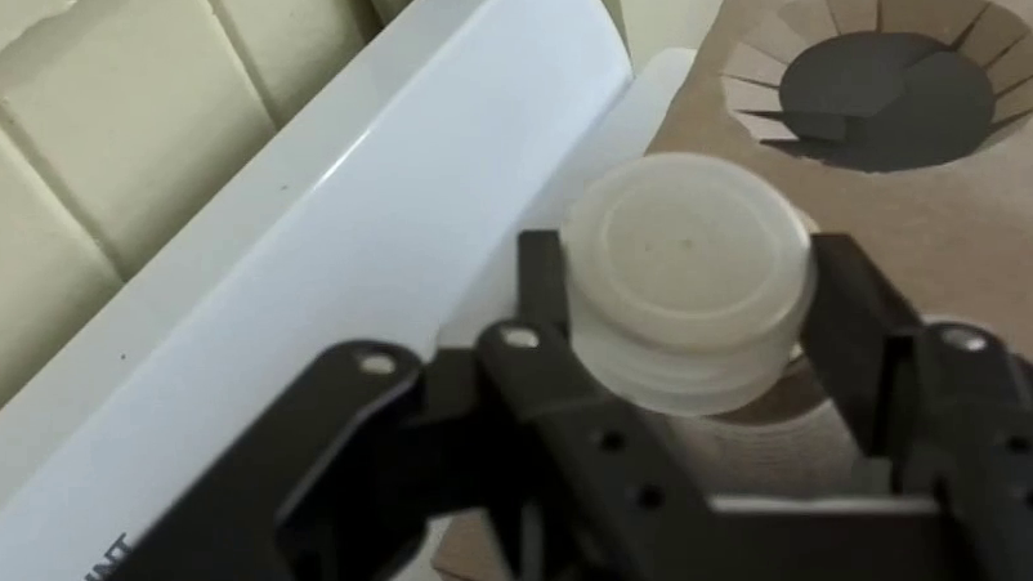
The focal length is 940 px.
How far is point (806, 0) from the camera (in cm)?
28.9
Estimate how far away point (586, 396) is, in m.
0.10
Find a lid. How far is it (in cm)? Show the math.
Location: (688, 267)
Endpoints: (685, 152), (685, 416)
Size in the image = 416 − 152 = 264 px
Actual size ≈ 4.8 cm
Depth = focal length × actual size / size in the image = 940 × 4.8 / 264 = 17.1 cm
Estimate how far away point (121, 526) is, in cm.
26.6
